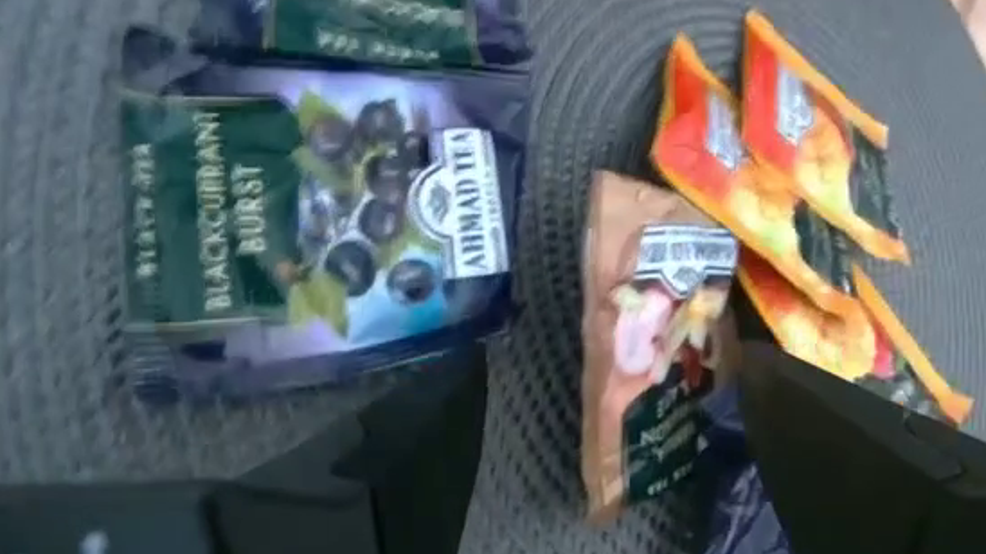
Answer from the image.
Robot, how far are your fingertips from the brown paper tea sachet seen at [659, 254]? approximately 32 millimeters
